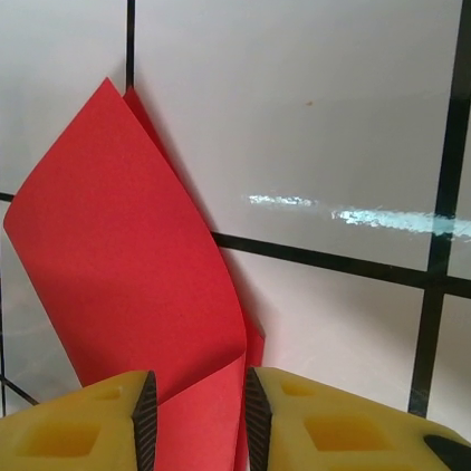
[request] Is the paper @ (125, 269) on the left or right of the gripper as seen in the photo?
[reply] Left.
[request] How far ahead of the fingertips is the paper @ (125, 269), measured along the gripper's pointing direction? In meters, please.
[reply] 0.066 m.
